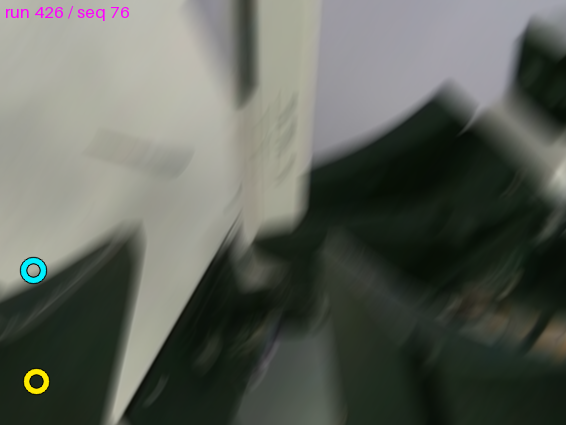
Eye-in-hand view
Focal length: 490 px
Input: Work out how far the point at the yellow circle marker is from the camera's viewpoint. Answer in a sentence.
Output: It's roughly 3.1 inches from the lens.
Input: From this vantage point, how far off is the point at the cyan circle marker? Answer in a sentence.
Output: The depth is 14.0 inches.
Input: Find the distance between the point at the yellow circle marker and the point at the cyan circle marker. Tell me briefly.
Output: Roughly 12.3 inches in a straight line.
